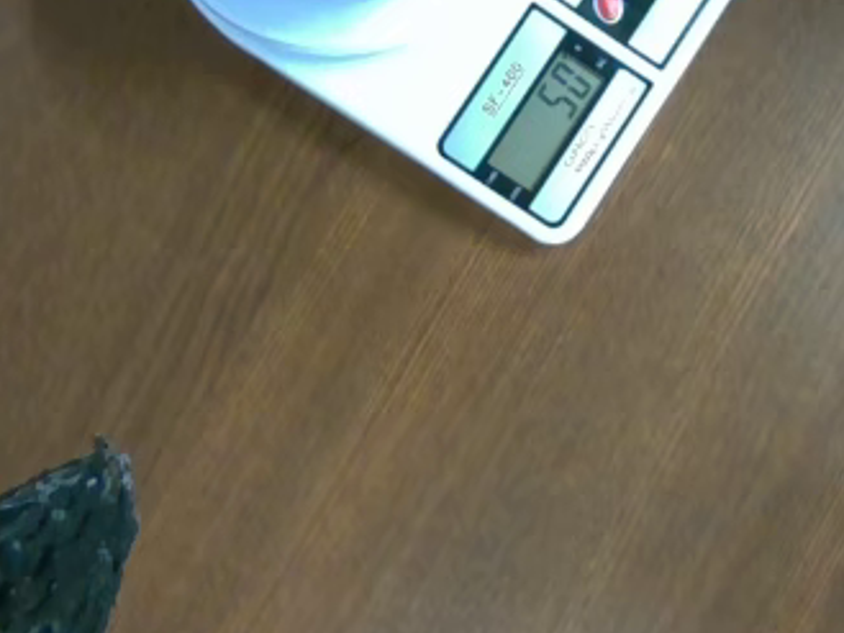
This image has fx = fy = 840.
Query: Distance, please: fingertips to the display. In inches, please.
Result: approximately 9.2 inches
